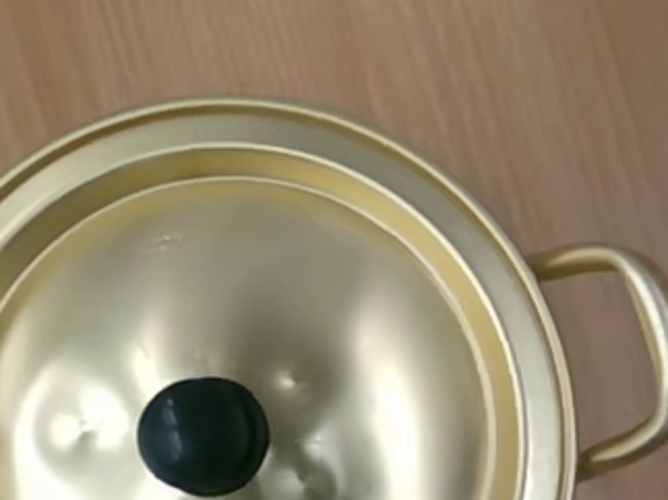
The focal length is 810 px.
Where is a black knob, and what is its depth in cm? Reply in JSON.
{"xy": [203, 430], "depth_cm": 16.8}
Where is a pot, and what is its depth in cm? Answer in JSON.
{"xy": [110, 399], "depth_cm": 20.4}
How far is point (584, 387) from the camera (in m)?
0.266
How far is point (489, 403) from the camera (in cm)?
20.3
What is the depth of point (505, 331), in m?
0.199
